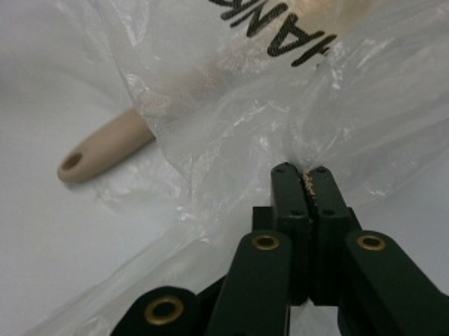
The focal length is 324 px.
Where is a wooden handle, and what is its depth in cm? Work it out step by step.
Pixel: (103, 153)
Edge pixels: (59, 179), (144, 122)
Apparent size = sqrt((144 - 59)**2 + (179 - 122)**2) = 102 px
Physical size ~ 5.4 cm
Depth = focal length * physical size / apparent size = 324 * 5.4 / 102 = 17.2 cm
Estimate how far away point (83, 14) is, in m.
0.254
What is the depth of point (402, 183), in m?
0.165
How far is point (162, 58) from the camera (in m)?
0.207
